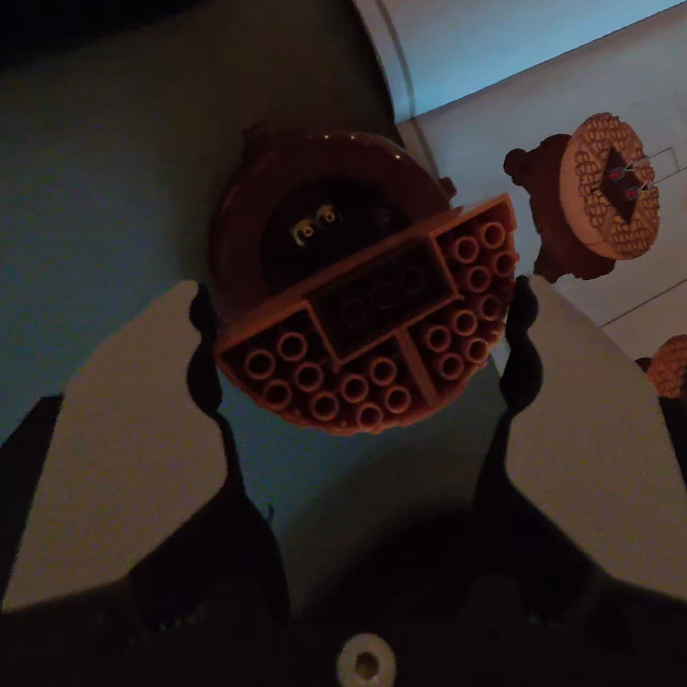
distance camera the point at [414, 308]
4.7 in
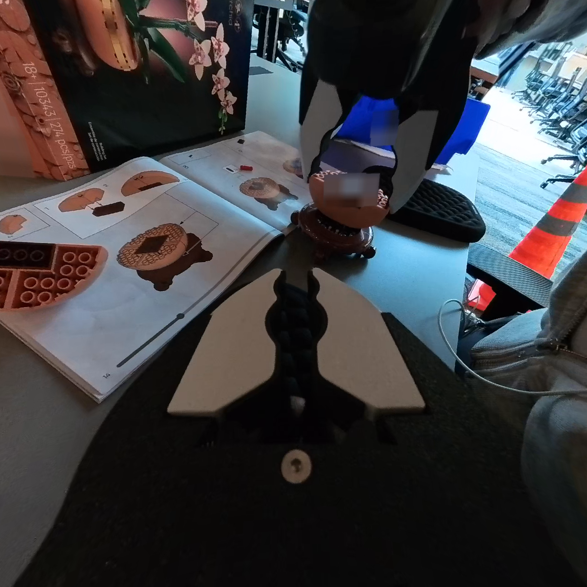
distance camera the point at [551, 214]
39.1 in
